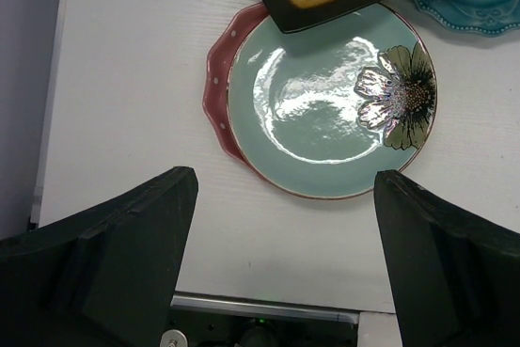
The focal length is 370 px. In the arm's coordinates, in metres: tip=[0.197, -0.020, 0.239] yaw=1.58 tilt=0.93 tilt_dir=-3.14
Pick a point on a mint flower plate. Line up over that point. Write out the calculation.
Mint flower plate: at (323, 106)
Where the gripper would land: (291, 162)
Offset right in the picture ≈ 0.029 m
Offset up in the picture ≈ 0.054 m
Picture right, in the arm's axes = (cos(yaw), sin(yaw)) = (cos(1.58), sin(1.58)) = (-0.009, 1.000)
Picture up, in the arm's axes = (-sin(yaw), cos(yaw)) = (-1.000, -0.009)
Move = offset right * picture right + offset up * picture up = 0.029 * (-0.009, 1.000) + 0.054 * (-1.000, -0.009) = (-0.054, 0.029) m
Target = tip + move = (0.197, -0.020) + (-0.054, 0.029) = (0.143, 0.009) m
Distance to move = sqrt((-0.054)^2 + 0.029^2) = 0.061 m
Lined up before moving (within 0.02 m)? 0.061 >= 0.02, so no
